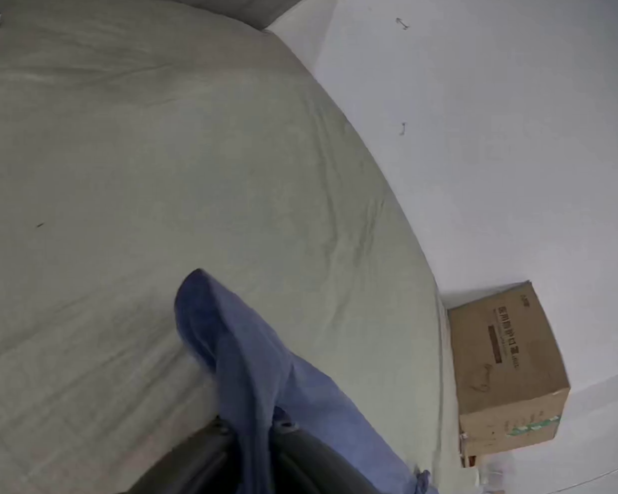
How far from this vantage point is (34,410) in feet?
0.212

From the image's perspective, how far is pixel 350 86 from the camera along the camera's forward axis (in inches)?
37.47

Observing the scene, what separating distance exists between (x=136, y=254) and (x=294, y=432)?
0.426 feet

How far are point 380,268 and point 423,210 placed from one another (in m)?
0.744

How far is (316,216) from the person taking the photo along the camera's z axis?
37.6 centimetres

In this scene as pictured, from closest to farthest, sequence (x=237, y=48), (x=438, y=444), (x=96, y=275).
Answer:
(x=96, y=275)
(x=237, y=48)
(x=438, y=444)

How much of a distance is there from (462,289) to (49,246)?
1.529 m

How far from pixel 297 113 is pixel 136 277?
475mm

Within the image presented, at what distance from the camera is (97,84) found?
161 mm

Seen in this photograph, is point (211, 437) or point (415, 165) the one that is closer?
point (211, 437)

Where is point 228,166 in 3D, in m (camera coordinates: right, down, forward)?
(-0.073, -0.078, 0.259)

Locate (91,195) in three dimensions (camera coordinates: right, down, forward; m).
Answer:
(-0.123, -0.035, 0.131)

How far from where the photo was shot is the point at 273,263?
0.253m

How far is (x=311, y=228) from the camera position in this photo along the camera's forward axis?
1.143 feet

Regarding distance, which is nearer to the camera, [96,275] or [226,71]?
[96,275]

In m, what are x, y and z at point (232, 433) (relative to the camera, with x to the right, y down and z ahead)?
(-0.023, 0.062, 0.078)

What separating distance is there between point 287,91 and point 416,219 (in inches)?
32.91

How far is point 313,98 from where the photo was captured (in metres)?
0.709

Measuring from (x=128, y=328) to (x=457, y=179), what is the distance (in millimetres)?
1205

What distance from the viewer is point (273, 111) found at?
422 mm

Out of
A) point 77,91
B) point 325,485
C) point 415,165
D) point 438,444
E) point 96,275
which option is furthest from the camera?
point 415,165

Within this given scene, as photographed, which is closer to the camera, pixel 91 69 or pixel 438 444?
pixel 91 69

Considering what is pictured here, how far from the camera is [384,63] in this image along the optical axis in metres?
0.882
